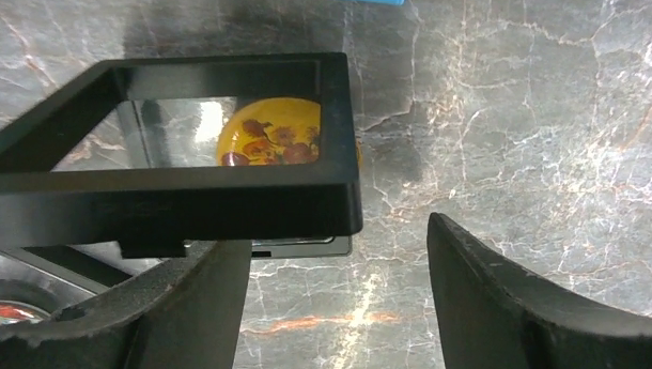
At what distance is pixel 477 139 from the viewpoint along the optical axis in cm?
15.3

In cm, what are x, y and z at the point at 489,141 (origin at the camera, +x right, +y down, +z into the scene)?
(5.5, -1.4, 15.3)

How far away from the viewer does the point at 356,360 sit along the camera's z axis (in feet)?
0.689

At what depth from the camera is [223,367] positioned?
0.382 ft

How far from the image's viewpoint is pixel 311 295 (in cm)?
18.9

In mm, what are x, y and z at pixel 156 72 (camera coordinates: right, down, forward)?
(-47, -32, 130)

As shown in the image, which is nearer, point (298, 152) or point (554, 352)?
point (554, 352)

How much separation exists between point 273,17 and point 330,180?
0.250 feet

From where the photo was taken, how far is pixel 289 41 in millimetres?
136

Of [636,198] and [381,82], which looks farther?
[636,198]

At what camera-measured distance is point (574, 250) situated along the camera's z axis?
17.7 centimetres

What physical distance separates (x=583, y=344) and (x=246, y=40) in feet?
0.383

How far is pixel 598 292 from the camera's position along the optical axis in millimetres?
188

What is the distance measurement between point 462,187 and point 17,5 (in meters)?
0.149

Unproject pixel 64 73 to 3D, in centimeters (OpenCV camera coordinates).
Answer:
(-8.0, -3.4, 14.2)

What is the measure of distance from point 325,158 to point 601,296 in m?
0.166

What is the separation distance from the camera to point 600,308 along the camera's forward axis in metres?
0.076

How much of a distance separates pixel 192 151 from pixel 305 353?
0.106 m

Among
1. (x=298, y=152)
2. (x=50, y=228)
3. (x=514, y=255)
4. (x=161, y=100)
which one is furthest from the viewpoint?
(x=514, y=255)

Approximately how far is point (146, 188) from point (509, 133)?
119 millimetres

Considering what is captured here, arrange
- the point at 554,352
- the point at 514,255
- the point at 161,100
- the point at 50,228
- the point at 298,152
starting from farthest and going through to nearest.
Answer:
the point at 514,255, the point at 161,100, the point at 298,152, the point at 50,228, the point at 554,352

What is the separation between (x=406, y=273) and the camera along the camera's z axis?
0.183 metres
